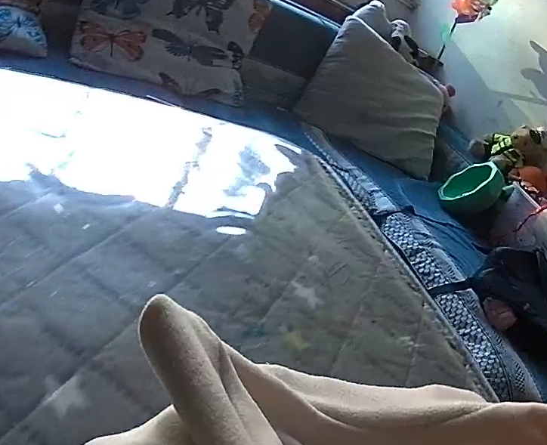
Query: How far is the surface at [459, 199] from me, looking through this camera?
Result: 1.953 meters, roughly.
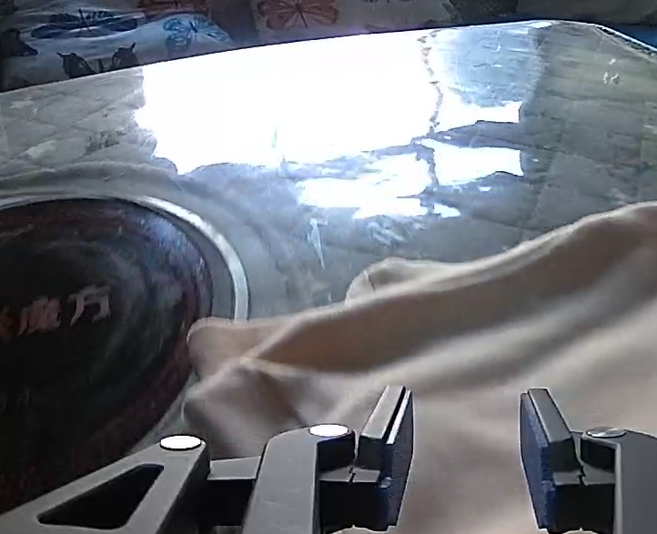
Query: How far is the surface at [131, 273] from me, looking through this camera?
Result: 0.324 meters, roughly.
